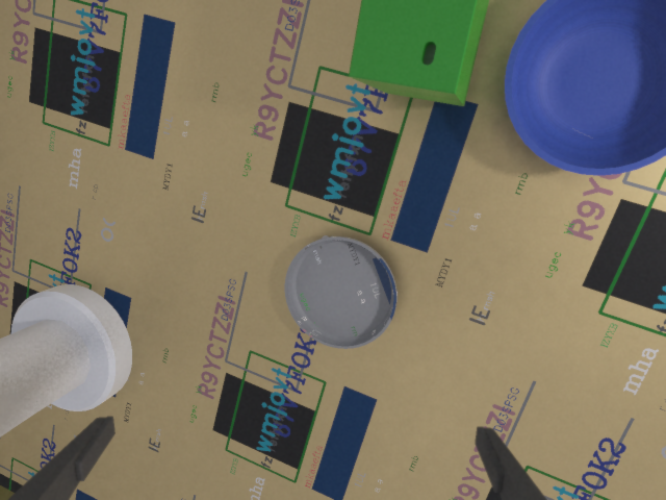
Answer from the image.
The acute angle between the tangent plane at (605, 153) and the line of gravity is 36 deg.
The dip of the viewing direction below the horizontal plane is 69 deg.
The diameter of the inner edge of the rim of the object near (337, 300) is 64 mm.
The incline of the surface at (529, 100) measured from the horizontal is 48 deg.
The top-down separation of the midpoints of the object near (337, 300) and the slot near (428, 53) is 129 mm.
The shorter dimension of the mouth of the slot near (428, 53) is 4 mm.
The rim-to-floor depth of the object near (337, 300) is 8 mm.
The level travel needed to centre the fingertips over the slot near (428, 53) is 105 mm.
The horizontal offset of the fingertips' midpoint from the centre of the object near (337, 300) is 36 mm.
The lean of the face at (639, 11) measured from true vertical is 43 deg.
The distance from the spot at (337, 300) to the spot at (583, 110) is 162 mm.
